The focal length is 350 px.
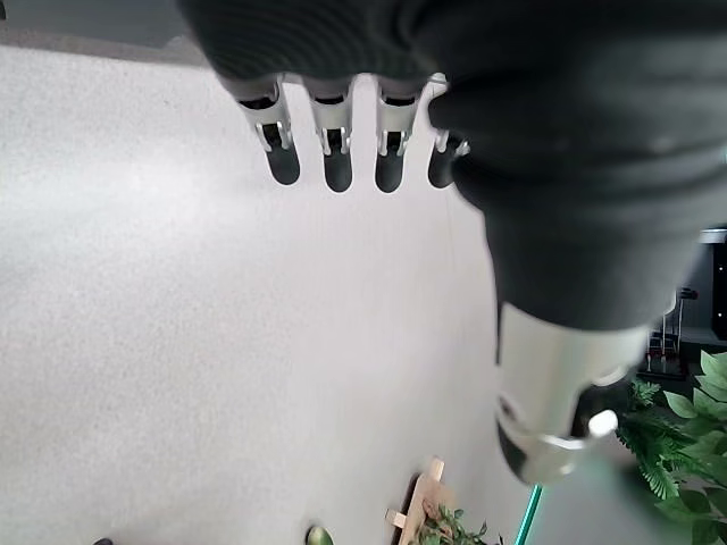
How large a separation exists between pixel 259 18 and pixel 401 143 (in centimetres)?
11.1

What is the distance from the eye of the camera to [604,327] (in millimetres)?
62

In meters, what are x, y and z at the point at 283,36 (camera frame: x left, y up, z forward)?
(0.017, 0.050, 0.069)

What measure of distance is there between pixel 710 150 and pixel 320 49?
0.067 m

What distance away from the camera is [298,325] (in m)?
0.585

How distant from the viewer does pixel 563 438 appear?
0.246ft

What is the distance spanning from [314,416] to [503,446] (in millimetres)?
574

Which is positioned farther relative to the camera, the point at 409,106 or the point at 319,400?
the point at 319,400

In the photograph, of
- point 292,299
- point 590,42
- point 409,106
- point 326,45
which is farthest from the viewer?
point 292,299

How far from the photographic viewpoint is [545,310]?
65 millimetres

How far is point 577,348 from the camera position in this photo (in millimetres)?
65

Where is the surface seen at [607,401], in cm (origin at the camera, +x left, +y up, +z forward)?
(-4.6, -2.1, 6.9)

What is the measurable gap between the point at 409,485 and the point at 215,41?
36.10 inches

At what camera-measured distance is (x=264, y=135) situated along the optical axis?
0.450 feet

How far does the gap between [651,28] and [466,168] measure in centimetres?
3.1

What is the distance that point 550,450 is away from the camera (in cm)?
7.7

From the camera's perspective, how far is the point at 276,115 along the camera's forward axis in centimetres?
12.5

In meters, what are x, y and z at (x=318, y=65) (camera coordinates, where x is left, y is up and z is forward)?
(0.011, 0.046, 0.073)

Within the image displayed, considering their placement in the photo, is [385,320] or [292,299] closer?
[292,299]

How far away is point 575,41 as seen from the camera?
1.82 inches

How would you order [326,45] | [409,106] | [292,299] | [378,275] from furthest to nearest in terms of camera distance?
[378,275]
[292,299]
[409,106]
[326,45]

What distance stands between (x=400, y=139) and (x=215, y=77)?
0.423 metres

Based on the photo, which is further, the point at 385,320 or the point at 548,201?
the point at 385,320
